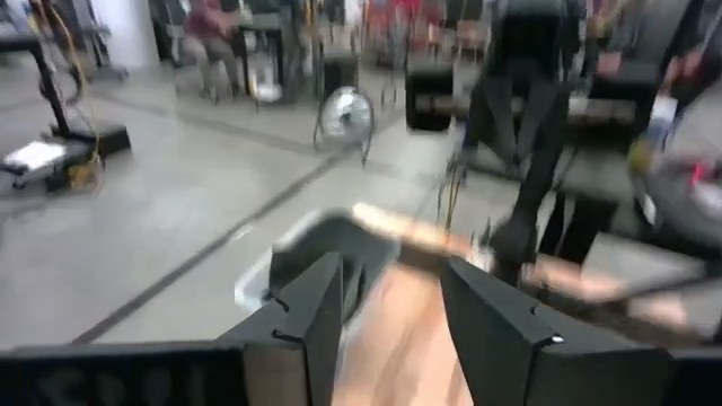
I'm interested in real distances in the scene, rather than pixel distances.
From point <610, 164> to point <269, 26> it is 395.7 cm.
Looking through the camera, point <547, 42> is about 27.9 cm away.
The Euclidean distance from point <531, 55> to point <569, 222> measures 85.9 cm.
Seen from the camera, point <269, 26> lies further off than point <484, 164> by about 299.3 cm.
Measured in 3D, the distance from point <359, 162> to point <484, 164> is 219.7 cm.
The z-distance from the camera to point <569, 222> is 101.1 cm.
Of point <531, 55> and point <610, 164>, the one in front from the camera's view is point <531, 55>.
